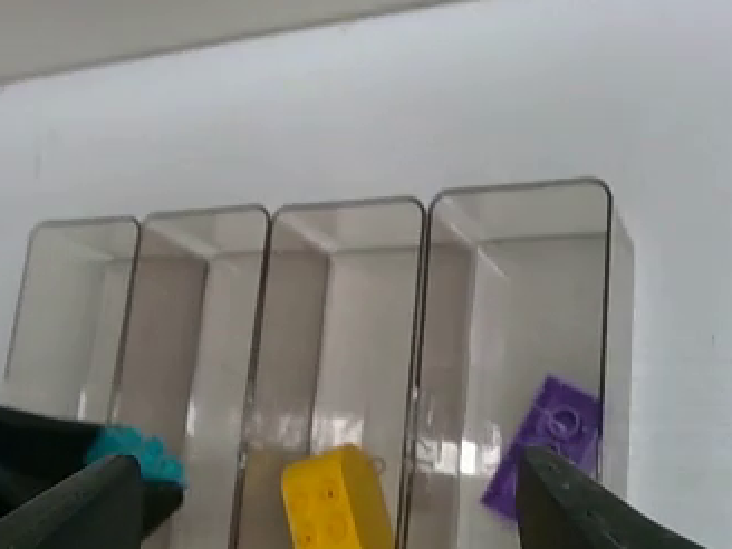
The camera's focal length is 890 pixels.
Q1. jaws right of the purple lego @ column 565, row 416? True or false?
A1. false

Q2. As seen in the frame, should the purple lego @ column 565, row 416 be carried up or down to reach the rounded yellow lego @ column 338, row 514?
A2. down

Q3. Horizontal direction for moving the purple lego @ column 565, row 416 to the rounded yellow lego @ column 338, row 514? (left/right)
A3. left

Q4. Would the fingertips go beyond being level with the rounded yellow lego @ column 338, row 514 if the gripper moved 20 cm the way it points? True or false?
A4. true

